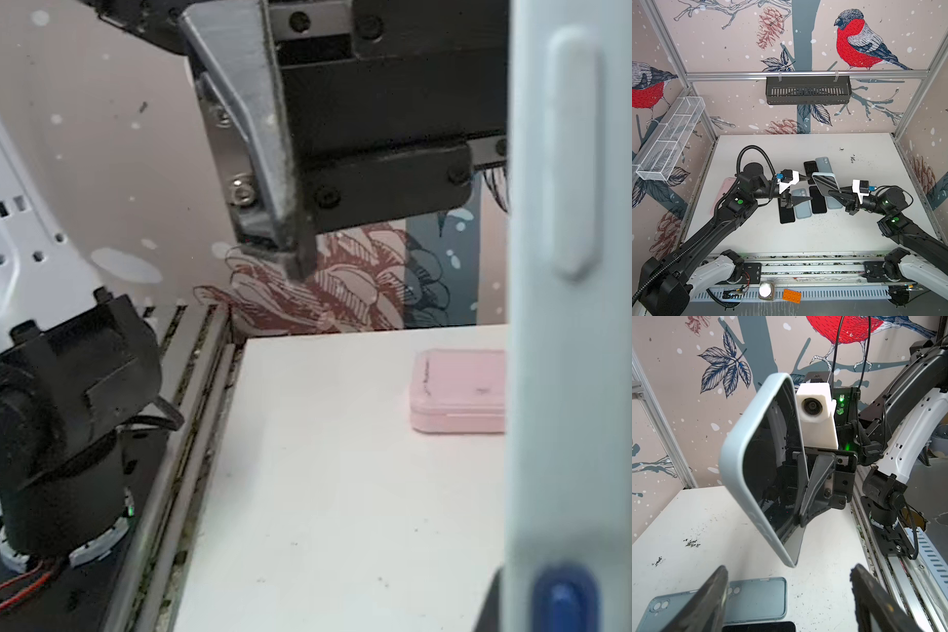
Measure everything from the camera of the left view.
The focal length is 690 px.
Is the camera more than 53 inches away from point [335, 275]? nope
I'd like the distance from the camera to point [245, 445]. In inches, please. 25 inches
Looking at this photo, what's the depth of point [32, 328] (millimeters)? 455 millimeters
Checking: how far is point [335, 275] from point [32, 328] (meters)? 0.40 meters
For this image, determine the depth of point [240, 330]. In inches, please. 34 inches
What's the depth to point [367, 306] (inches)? 33 inches
